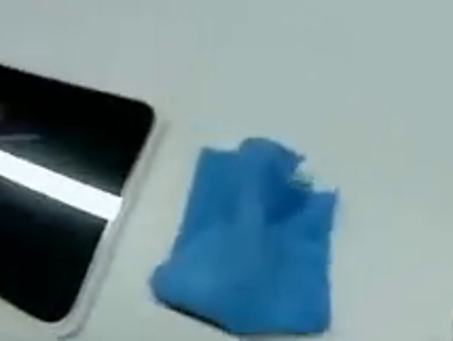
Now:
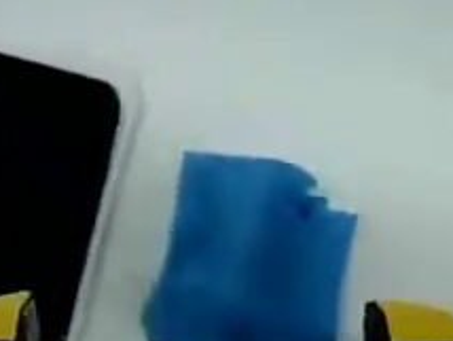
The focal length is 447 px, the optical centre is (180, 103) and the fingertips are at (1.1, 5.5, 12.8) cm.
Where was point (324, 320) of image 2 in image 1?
[314, 282]
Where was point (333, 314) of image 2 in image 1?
[323, 277]
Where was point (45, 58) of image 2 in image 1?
[93, 84]
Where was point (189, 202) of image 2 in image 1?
[202, 183]
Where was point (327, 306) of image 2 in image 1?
[316, 269]
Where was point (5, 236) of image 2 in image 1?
[26, 216]
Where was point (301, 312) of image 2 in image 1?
[294, 274]
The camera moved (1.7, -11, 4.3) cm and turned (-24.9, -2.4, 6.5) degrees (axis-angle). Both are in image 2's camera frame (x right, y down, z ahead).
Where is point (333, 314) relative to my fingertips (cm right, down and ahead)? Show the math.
In image 1: (323, 277)
Lens distortion: large, but it has little effect on this depth
Corrected for the turn = (323, 277) rotated by (24.9, 2.4, -6.5) degrees = (342, 59)
Disparity in y = 59 - 314 = -255 px
Pixels from centre = 59 - 103 = -44 px
Depth = (focal length * move down - pixels from centre * move ahead) / disparity = (447 * (-11) - (-44) * 4.3) / (-255) = (-4917 - (-189.2)) / (-255) = -4727.8 / (-255) = 18.5 cm
Right of the camera ~ 7.2 cm
Down from the camera ~ 10.0 cm
From the fingertips = (right, down, depth) - fingertips = (7.2, 10.0, 18.5) - (1.1, 5.5, 12.8) = (6.1, 4.5, 5.7) cm
Would the fingertips close on that exact spot? no
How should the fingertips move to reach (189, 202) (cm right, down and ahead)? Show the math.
In image 1: (202, 183)
Lens distortion: small
Corrected for the turn = (202, 183) rotated by (24.9, 2.4, -6.5) degrees = (219, -19)
Disparity in y = -19 - 202 = -221 px
Pixels from centre = -19 - 103 = -122 px
Depth = (focal length * move down - pixels from centre * move ahead) / disparity = (447 * (-11) - (-122) * 4.3) / (-221) = (-4917 - (-524.6)) / (-221) = -4392.4 / (-221) = 19.9 cm
Right of the camera = (x - centre x) * depth / focal length = (189 - 180) * 19.9 / 447 = 0.4 cm
Down from the camera = (y - centre y) * depth / focal length = (202 - 103) * 19.9 / 447 = 4.4 cm
From the fingertips = (right, down, depth) - fingertips = (0.4, 4.4, 19.9) - (1.1, 5.5, 12.8) = (-0.7, -1.1, 7.1) cm
Would the fingertips close on that exact spot? no
